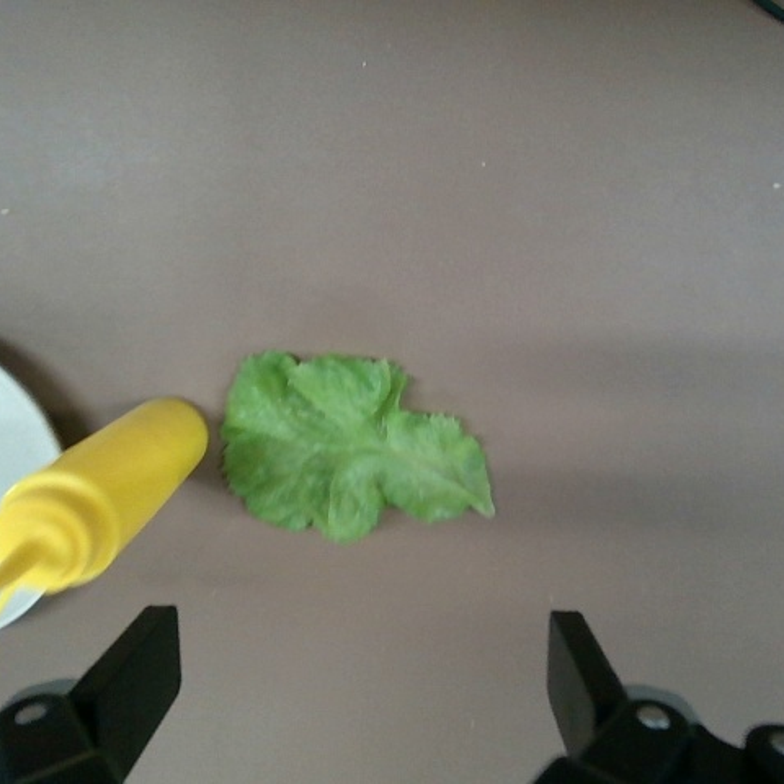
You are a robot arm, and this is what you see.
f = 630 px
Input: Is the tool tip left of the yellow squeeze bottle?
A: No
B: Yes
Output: A: No
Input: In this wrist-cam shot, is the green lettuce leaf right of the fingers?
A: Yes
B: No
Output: B: No
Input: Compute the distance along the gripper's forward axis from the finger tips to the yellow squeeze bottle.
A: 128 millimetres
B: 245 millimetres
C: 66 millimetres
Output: C: 66 millimetres
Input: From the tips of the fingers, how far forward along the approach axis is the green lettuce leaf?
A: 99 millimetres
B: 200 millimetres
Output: B: 200 millimetres
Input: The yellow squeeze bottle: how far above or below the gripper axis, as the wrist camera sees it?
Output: up 4 millimetres
